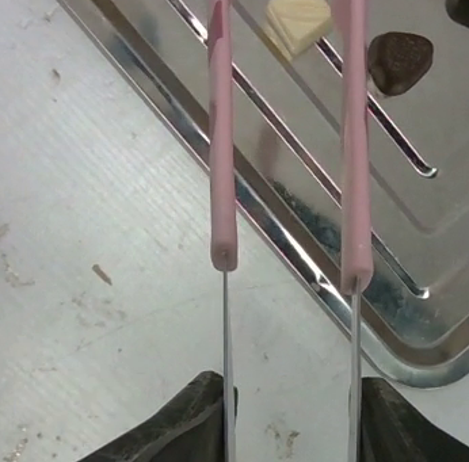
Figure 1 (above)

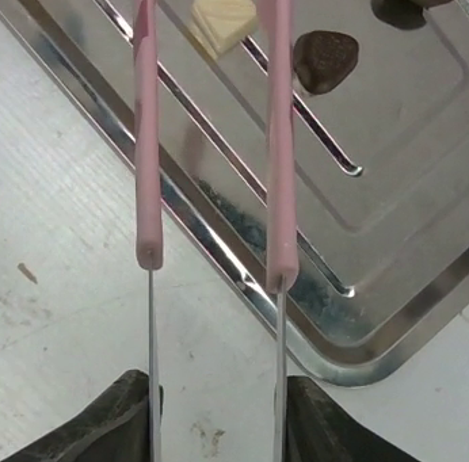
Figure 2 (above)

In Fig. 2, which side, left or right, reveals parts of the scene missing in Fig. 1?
Right.
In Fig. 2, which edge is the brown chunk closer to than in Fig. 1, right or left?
Left.
